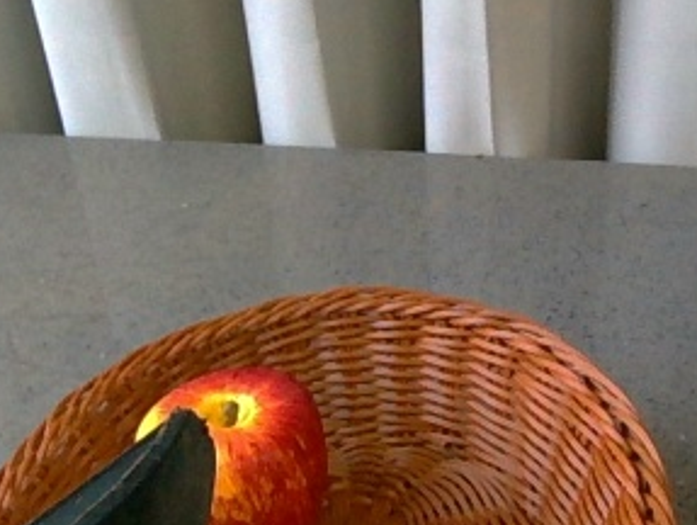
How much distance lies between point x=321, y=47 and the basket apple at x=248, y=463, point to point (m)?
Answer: 0.370 meters.
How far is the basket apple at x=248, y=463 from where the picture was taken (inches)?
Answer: 13.7 inches.
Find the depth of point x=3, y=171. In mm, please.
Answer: 726 millimeters.
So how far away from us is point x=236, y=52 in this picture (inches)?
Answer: 28.2 inches.
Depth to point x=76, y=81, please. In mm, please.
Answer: 713 millimeters.
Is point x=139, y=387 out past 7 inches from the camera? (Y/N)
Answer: Y.
